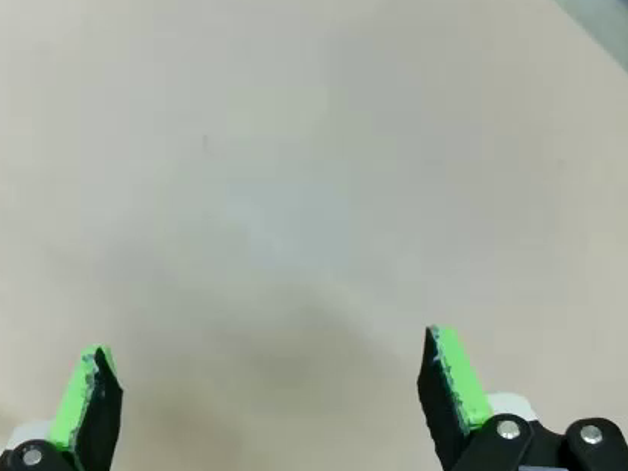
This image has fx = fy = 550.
In camera coordinates, the spot at pixel (142, 444) has a depth of 0.228 metres.
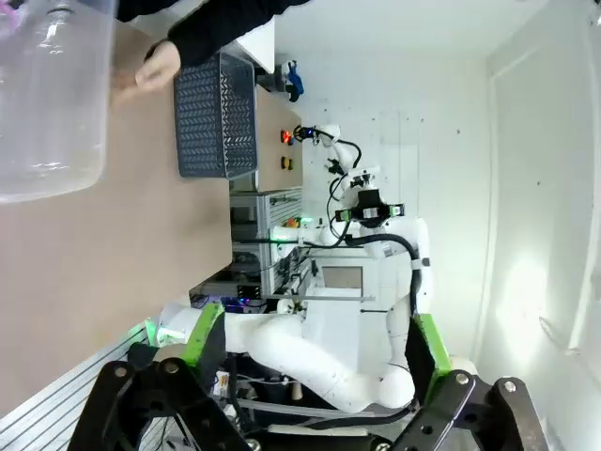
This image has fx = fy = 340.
In camera coordinates, the spot at pixel (409, 108) has a depth of 2.885 metres.
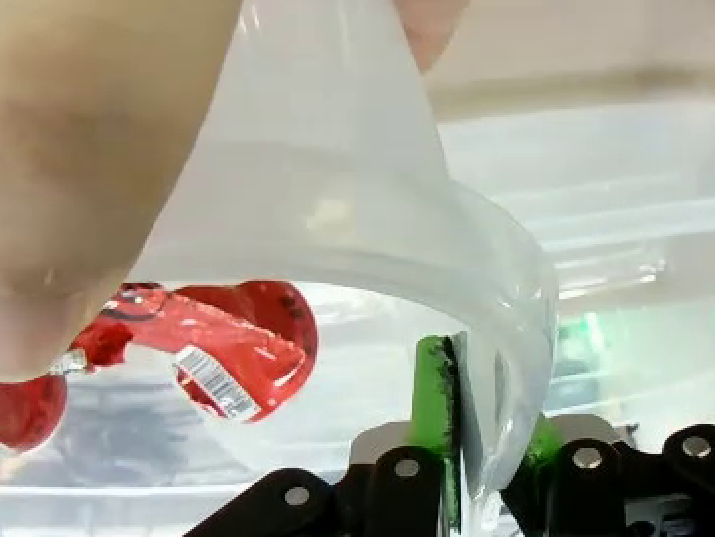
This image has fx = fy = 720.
In camera coordinates, the spot at pixel (585, 30) has a depth of 0.309 metres.
